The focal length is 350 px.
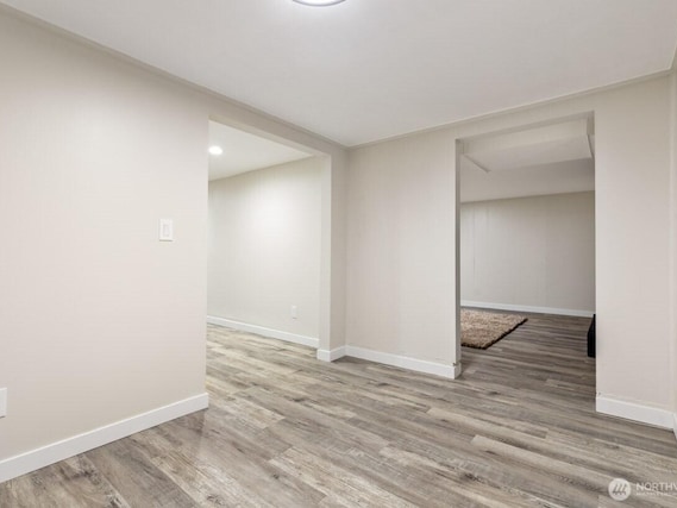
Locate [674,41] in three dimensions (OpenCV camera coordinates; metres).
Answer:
(1.77, -1.13, 1.84)

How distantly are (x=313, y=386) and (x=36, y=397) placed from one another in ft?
5.75

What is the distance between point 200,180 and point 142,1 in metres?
1.04

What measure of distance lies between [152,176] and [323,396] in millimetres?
1925

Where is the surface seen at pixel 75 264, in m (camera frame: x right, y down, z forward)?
(-1.38, 0.06, 1.85)

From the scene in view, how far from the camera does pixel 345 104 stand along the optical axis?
2.65 m

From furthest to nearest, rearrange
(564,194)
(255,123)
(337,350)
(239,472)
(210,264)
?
1. (564,194)
2. (210,264)
3. (337,350)
4. (255,123)
5. (239,472)

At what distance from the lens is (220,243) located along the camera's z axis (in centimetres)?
528

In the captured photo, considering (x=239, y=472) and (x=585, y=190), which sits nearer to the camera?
(x=239, y=472)

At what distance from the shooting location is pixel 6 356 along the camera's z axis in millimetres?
1637

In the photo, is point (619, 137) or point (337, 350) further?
point (337, 350)

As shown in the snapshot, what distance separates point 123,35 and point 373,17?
4.25 ft

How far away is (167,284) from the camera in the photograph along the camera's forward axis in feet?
7.33

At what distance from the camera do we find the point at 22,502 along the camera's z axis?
1.49 m

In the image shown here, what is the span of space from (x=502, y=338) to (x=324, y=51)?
13.5 ft

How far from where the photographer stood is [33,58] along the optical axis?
1722mm

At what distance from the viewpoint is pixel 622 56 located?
78.2 inches

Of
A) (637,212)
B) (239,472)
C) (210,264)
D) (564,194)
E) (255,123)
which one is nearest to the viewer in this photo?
(239,472)

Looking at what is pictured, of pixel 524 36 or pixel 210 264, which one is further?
pixel 210 264

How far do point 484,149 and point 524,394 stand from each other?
6.89 feet

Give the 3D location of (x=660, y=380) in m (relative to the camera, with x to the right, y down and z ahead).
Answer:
(2.02, 0.79, 2.18)

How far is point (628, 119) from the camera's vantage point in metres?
2.29

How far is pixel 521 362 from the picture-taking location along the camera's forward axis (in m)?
3.53
